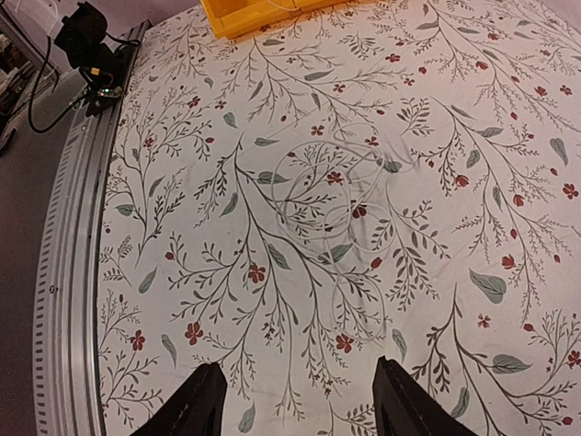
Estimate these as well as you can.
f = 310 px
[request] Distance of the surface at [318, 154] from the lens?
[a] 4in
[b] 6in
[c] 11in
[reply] c
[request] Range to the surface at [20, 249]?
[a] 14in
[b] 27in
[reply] a
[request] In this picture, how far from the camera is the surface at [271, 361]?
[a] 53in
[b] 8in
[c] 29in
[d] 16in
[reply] b
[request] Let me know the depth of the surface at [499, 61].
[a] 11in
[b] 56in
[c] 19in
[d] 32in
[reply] a
